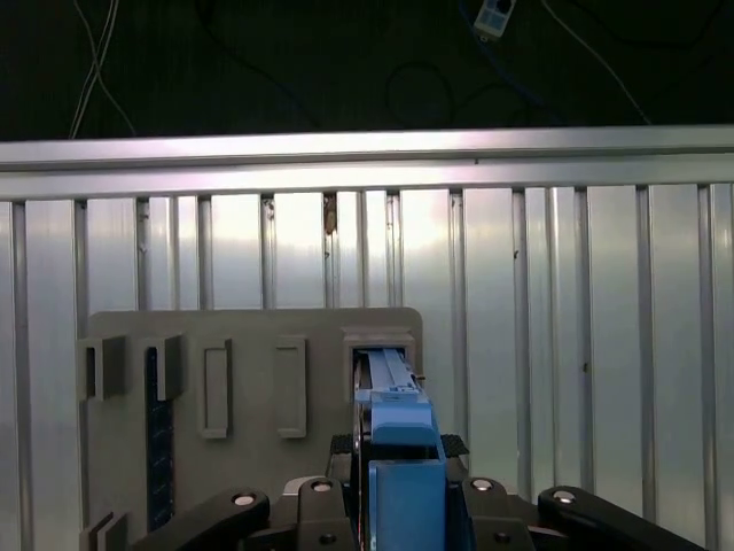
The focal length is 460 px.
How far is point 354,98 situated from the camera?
110.4cm

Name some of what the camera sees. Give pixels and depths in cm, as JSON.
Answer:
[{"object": "disk", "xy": [396, 441], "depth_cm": 13.0}]

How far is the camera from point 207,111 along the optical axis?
111.0 centimetres

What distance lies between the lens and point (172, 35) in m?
1.11

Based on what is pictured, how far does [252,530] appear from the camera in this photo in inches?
4.23

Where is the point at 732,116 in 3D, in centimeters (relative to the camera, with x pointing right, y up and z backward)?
(90.1, 40.1, -110.3)

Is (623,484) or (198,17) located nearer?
(623,484)

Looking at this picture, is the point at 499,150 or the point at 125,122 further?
the point at 125,122

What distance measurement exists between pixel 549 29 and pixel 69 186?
1180mm

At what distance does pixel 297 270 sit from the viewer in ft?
0.94

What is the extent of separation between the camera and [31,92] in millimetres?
1120

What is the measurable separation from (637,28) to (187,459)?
135.4 centimetres

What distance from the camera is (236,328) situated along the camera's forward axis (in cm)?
27.9

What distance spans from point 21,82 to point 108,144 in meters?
1.16

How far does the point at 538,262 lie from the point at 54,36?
1352 mm

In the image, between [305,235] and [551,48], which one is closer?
[305,235]

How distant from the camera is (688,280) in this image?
0.942 feet

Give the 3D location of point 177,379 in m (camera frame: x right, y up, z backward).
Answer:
(-0.112, -0.059, -0.272)
